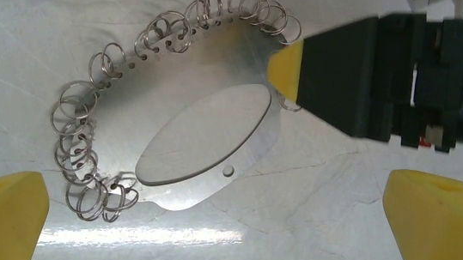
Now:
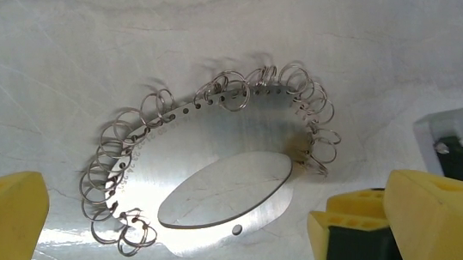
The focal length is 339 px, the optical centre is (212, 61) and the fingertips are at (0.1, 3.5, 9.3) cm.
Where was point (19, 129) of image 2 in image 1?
out of view
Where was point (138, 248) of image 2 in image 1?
[119, 211]
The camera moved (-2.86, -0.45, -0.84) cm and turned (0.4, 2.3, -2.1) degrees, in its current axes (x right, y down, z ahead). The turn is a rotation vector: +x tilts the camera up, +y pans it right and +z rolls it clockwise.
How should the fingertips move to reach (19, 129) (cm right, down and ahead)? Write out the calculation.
In image 1: out of view, so can't triangulate
Depth by eye ≈ 19.8 cm
Right of the camera = (x − centre x) × depth ÷ focal length = (19 − 212) × 19.8 ÷ 339 = -11.3 cm
Down from the camera = (y − centre y) × depth ÷ focal length = (129 − 61) × 19.8 ÷ 339 = 4.0 cm
Offset = (right, down, depth) − fingertips = (-11.3, 4.0, 19.8) − (0.1, 3.5, 9.3) = (-11.4, 0.5, 10.5) cm
Between the fingers? no
